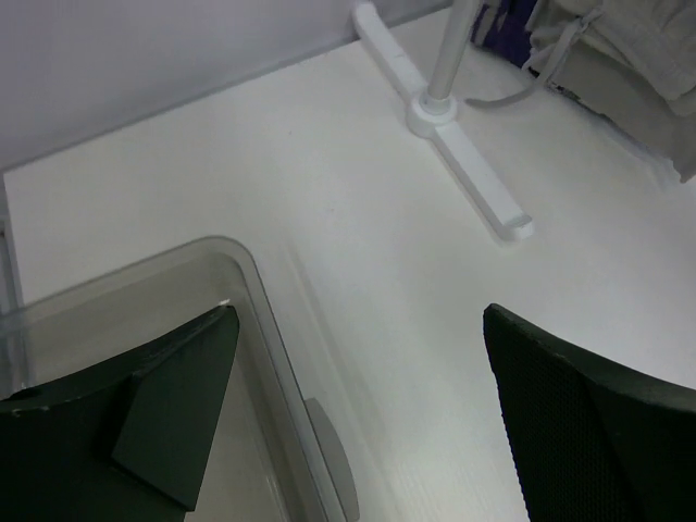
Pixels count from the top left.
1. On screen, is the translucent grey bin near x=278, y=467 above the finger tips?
No.
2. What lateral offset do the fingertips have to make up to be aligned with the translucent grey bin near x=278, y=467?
Around 70 mm left.
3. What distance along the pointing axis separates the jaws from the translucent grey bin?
24 mm more.
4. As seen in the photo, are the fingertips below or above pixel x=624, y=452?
In the photo, the fingertips are above pixel x=624, y=452.
